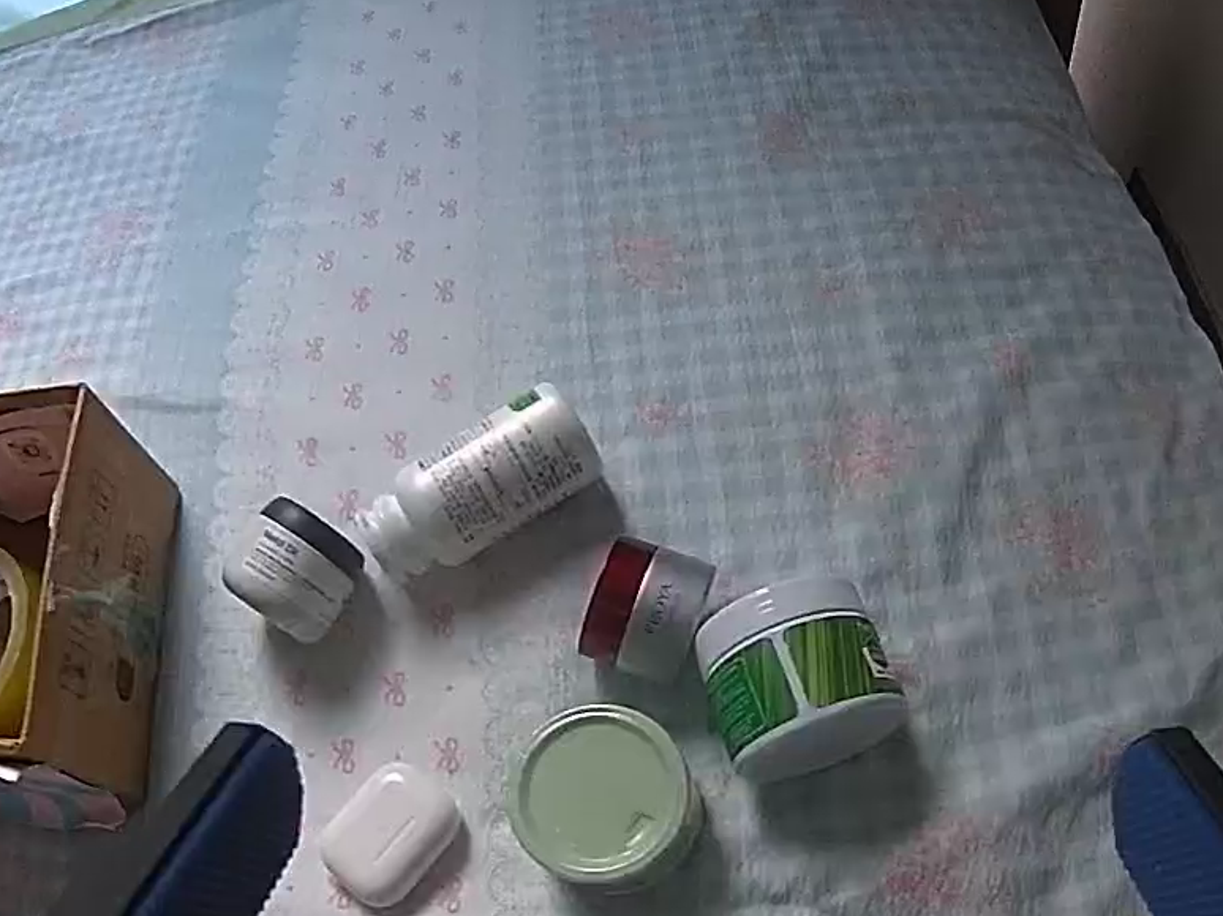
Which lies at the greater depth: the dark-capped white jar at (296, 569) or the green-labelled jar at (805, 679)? dark-capped white jar
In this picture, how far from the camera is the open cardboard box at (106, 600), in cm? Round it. 37
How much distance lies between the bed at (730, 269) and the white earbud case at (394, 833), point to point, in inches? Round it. 12
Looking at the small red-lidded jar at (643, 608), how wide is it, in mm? 42
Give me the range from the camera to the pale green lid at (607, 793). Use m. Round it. 0.34
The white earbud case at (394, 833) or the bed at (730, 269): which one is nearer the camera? white earbud case
